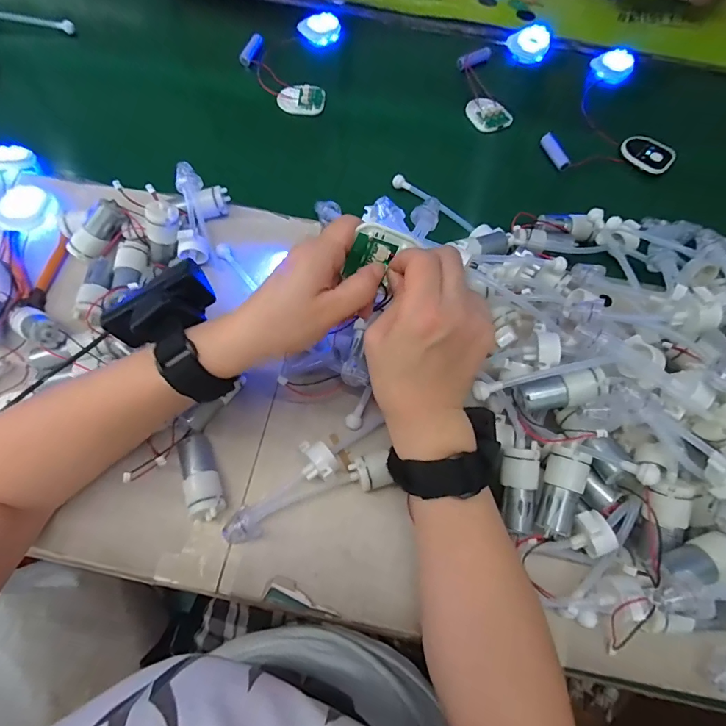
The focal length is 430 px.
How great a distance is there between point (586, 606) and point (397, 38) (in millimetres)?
736

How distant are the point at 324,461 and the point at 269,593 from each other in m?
0.100

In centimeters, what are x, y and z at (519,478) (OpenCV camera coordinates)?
(11.1, 8.2, 30.3)

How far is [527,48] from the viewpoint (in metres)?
0.607

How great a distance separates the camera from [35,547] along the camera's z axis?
0.304 m

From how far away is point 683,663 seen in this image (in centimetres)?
29.4

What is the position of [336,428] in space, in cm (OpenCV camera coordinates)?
(-2.3, 5.5, 36.1)

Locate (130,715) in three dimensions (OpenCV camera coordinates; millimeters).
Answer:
(-109, 165, 200)

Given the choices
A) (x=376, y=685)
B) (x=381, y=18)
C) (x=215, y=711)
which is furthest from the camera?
(x=381, y=18)

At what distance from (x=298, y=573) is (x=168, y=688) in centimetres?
10.6

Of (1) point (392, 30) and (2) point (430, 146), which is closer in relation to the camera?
(1) point (392, 30)

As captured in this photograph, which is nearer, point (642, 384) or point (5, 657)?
point (642, 384)

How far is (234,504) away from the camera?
33.2 cm

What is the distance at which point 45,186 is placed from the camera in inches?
17.35

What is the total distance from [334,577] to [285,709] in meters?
0.090

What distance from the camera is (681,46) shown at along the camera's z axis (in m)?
0.627

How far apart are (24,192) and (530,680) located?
596 mm

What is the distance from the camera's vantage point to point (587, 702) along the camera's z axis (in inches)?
34.81

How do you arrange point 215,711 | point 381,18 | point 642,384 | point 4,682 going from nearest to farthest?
point 215,711 → point 642,384 → point 4,682 → point 381,18

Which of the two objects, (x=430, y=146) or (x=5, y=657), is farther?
(x=430, y=146)

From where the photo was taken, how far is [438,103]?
2.197 ft

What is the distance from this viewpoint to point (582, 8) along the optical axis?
661 mm

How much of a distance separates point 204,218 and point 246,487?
0.264 meters
